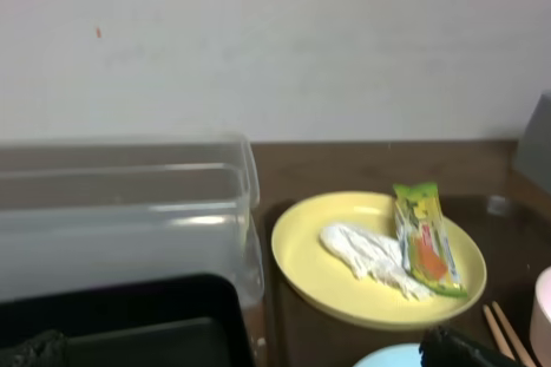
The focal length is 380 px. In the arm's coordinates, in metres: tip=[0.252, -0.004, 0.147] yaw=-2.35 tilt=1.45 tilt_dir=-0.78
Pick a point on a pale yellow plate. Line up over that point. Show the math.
Pale yellow plate: at (365, 302)
Going straight down, the gripper lands: below the image
Error right in the image: about 0.101 m
Error up in the image: about 0.163 m
Image right, in the arm's axes = (cos(yaw), sin(yaw)) = (cos(-2.35), sin(-2.35)) = (-0.703, -0.711)
Image up, in the arm's axes = (-sin(yaw), cos(yaw)) = (0.711, -0.703)
Move = error right * image right + error up * image up = 0.101 * (-0.703, -0.711) + 0.163 * (0.711, -0.703) = (0.045, -0.186) m
New position = tip + move = (0.252, -0.004) + (0.045, -0.186) = (0.297, -0.190) m
Length of the move = sqrt(0.045^2 + (-0.186)^2) = 0.191 m
Lined up before the move (within 0.02 m)? 0.191 >= 0.02, so no
